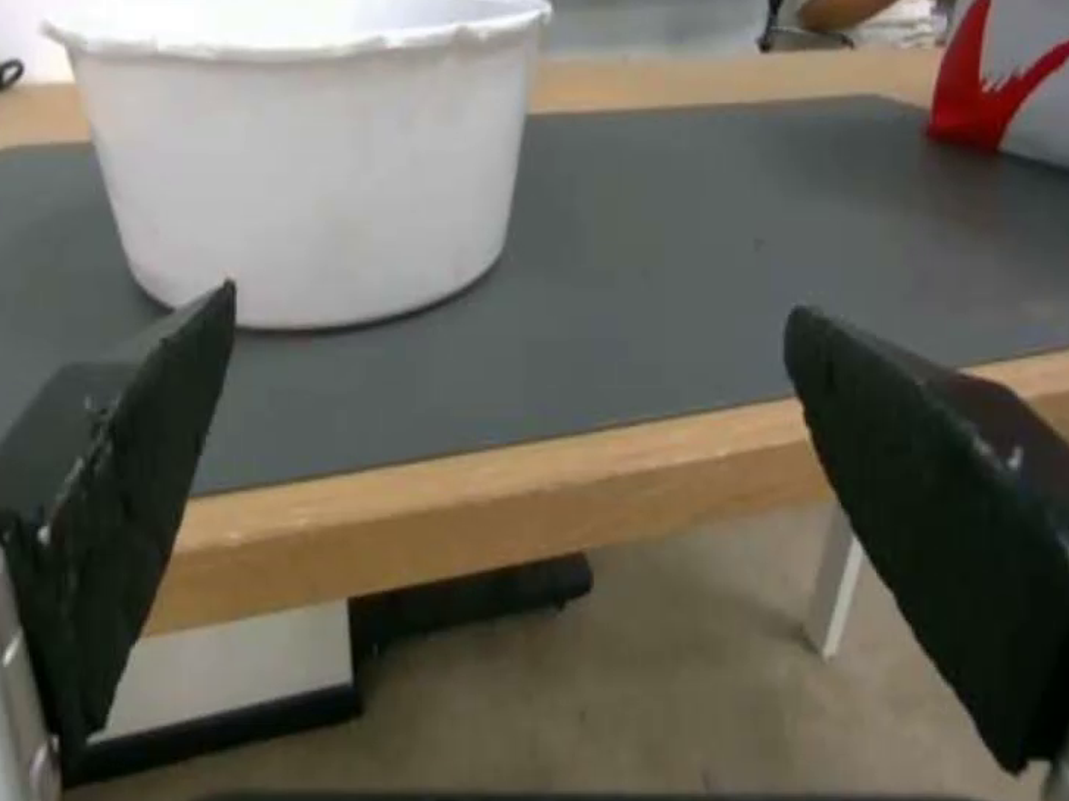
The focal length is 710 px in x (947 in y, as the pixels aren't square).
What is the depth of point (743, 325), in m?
0.332
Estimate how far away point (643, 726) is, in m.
1.110
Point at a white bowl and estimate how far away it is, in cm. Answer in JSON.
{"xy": [308, 140], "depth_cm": 27.0}
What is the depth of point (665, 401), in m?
0.281
